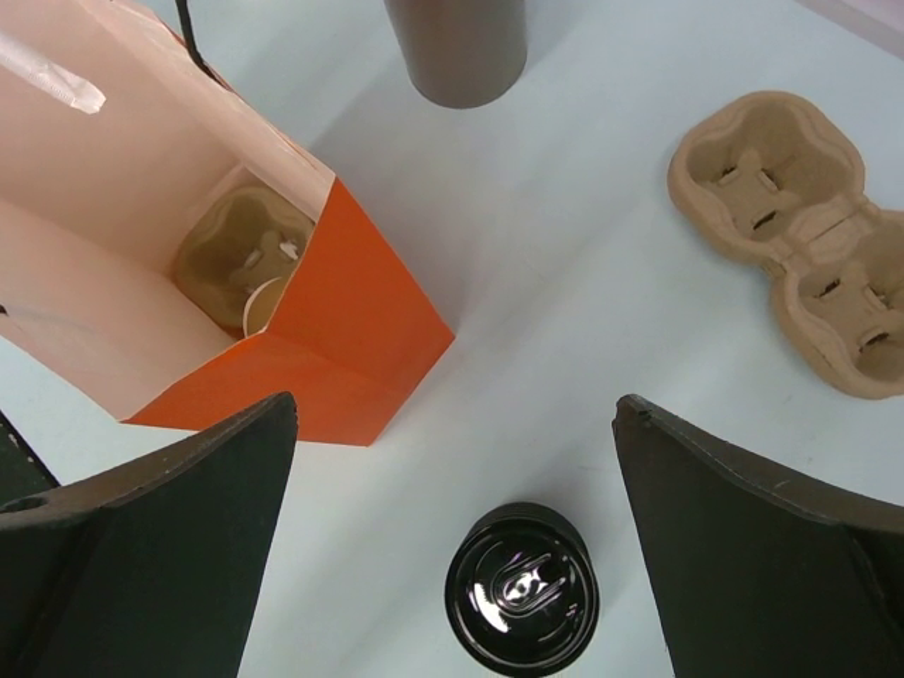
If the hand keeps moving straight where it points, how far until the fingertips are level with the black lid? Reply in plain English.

7 mm or so.

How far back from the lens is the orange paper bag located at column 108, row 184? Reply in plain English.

Maybe 357 mm.

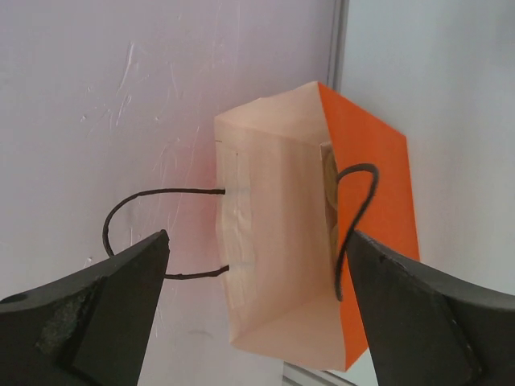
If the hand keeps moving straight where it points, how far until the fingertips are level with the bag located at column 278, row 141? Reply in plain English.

190 mm or so.

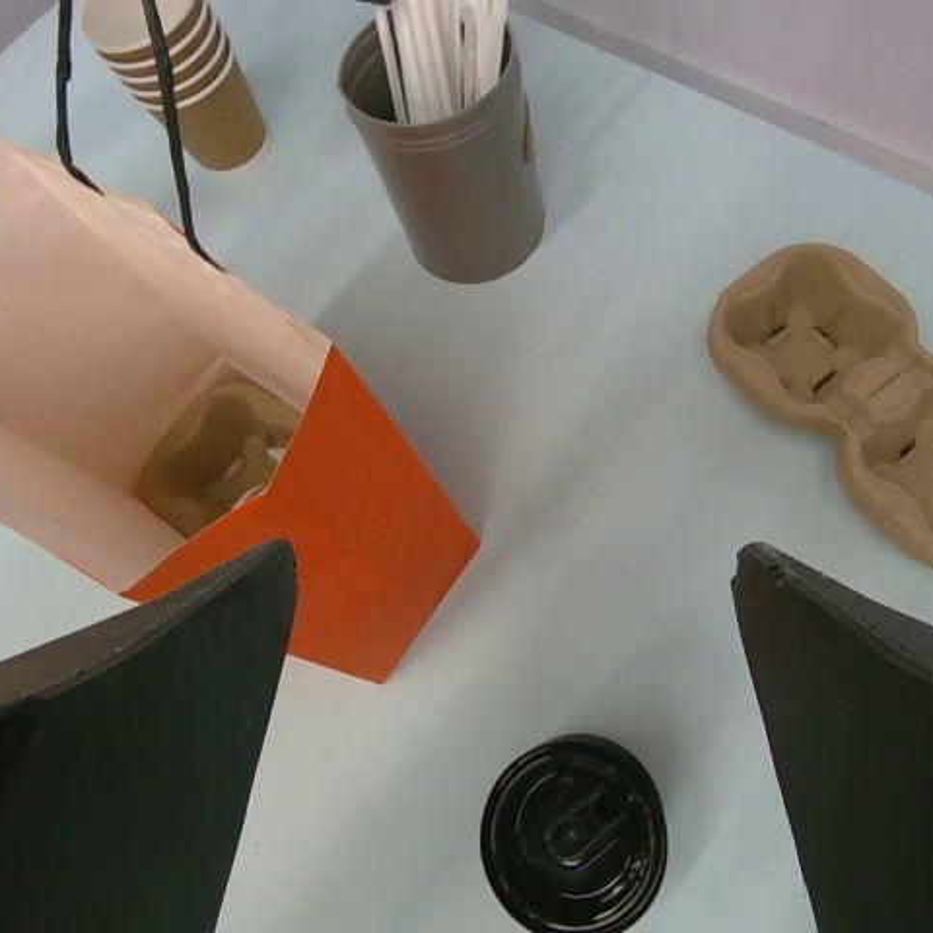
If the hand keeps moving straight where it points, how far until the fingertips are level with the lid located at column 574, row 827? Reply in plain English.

18 mm or so.

